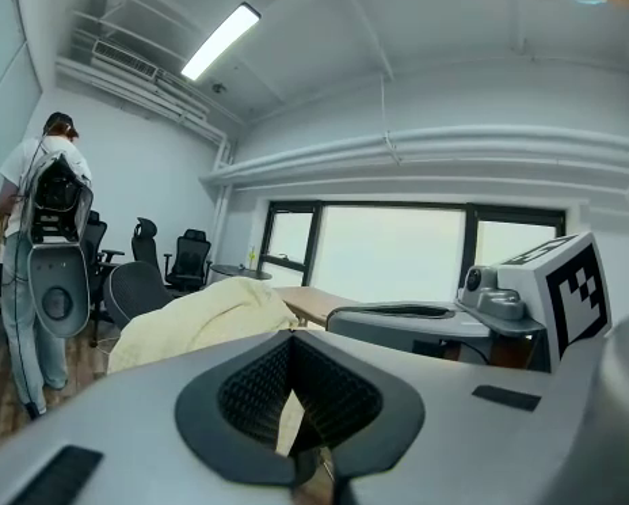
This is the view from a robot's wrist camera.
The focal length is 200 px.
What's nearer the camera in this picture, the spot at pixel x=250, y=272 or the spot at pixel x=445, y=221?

the spot at pixel x=445, y=221

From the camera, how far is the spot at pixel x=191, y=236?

3.07 metres

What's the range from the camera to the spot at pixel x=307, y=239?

3.07 metres

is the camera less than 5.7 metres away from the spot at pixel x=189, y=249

yep

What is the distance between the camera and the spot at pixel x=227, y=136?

3.19 metres

